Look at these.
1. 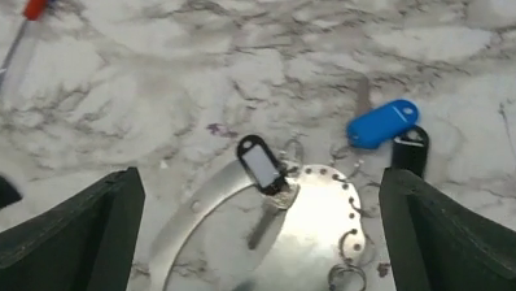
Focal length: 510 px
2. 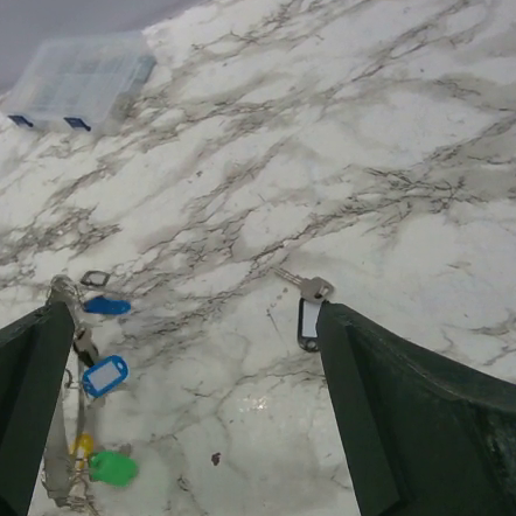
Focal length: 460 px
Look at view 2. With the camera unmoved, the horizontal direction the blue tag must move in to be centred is right.
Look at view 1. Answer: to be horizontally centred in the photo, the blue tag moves left.
